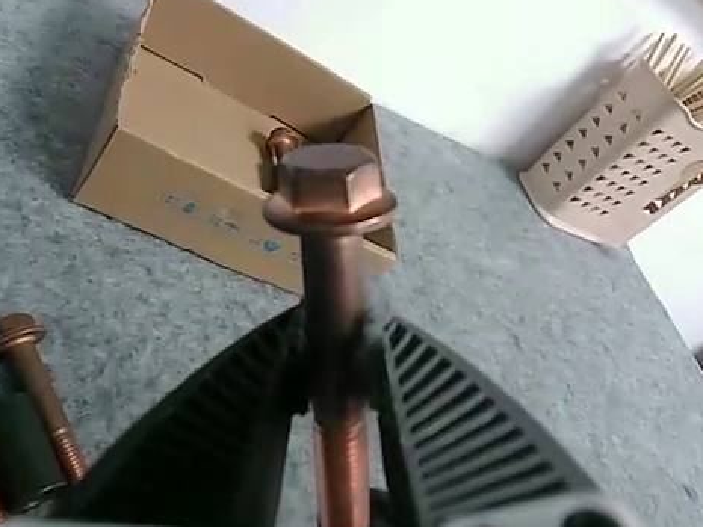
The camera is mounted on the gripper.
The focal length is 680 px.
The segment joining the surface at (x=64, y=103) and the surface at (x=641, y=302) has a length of 546 millimeters.
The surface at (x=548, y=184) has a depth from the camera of 642 millimeters.
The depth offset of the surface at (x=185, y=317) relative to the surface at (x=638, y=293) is -368 millimeters.
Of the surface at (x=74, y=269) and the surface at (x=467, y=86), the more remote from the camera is the surface at (x=467, y=86).
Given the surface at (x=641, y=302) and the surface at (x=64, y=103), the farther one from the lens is the surface at (x=641, y=302).
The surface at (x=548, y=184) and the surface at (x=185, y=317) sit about 439 millimeters from each other.
